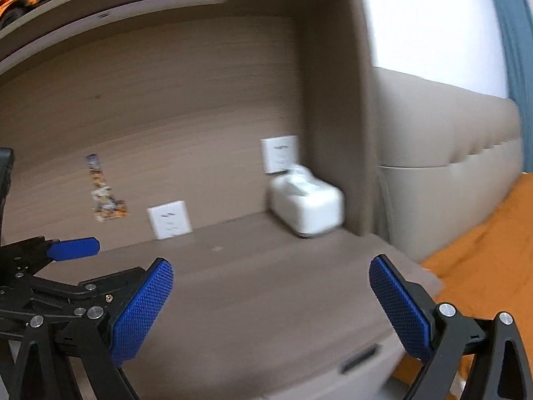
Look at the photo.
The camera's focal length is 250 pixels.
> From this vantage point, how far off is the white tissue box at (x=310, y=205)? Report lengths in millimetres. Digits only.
479
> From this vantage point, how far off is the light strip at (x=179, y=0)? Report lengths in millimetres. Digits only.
278
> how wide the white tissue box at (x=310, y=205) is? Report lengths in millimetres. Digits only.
123
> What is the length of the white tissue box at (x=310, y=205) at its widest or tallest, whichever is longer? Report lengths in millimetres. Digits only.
183
